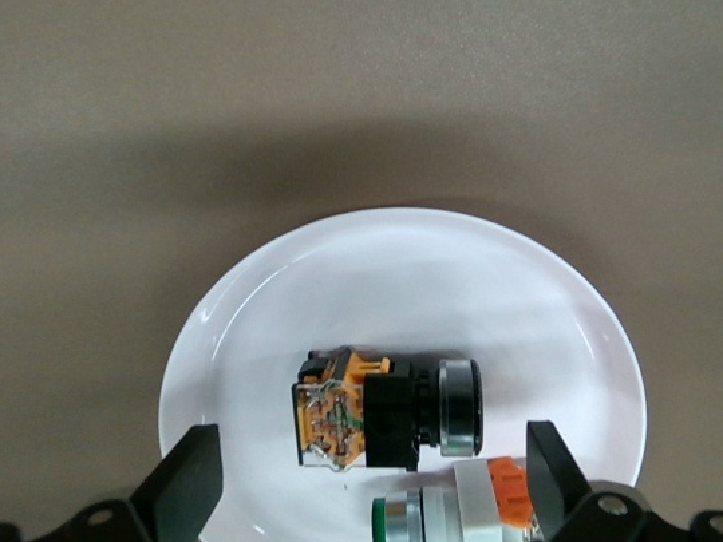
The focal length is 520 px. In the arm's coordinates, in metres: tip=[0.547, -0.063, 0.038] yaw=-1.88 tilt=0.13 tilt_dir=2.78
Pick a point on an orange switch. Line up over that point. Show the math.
Orange switch: at (384, 412)
Going straight down, the gripper lands at: (376, 401)
Gap right in the picture ~ 0.003 m
Gap up in the picture ~ -0.003 m
Picture right, in the arm's axes = (cos(yaw), sin(yaw)) = (cos(-1.88), sin(-1.88)) = (-0.304, -0.953)
Picture up, in the arm's axes = (-sin(yaw), cos(yaw)) = (0.953, -0.304)
Move = gap right * picture right + gap up * picture up = 0.003 * (-0.304, -0.953) + (-0.003) * (0.953, -0.304) = (-0.004, -0.002) m
New position = tip + move = (0.547, -0.063) + (-0.004, -0.002) = (0.543, -0.065) m
Distance to move = sqrt((-0.004)**2 + (-0.002)**2) = 0.004 m
Lined up before moving (within 0.02 m)? 0.004 < 0.02, so yes
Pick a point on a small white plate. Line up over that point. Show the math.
Small white plate: at (378, 276)
Going straight down, the gripper lands at: (376, 401)
Gap right in the picture ~ 0.000 m
Gap up in the picture ~ 0.038 m
Picture right, in the arm's axes = (cos(yaw), sin(yaw)) = (cos(-1.88), sin(-1.88)) = (-0.304, -0.953)
Picture up, in the arm's axes = (-sin(yaw), cos(yaw)) = (0.953, -0.304)
Move = gap right * picture right + gap up * picture up = 0.000 * (-0.304, -0.953) + 0.038 * (0.953, -0.304) = (0.036, -0.012) m
New position = tip + move = (0.547, -0.063) + (0.036, -0.012) = (0.583, -0.075) m
Distance to move = sqrt(0.036**2 + (-0.012)**2) = 0.038 m
Lined up before moving (within 0.02 m)? 0.038 >= 0.02, so no
